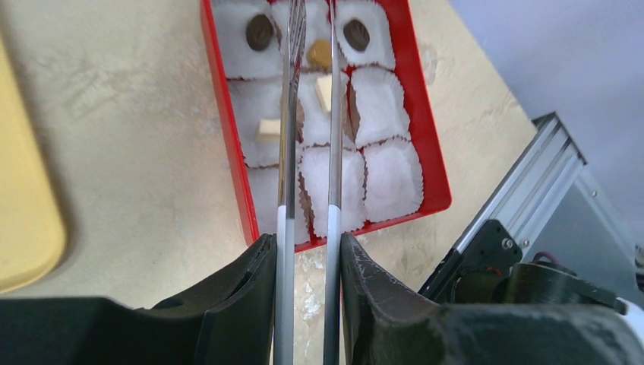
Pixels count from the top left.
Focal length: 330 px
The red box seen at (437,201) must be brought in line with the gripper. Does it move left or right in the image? left
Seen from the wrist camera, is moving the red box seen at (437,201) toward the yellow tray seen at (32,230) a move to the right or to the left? left
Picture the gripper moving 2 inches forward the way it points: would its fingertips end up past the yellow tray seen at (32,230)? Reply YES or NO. NO
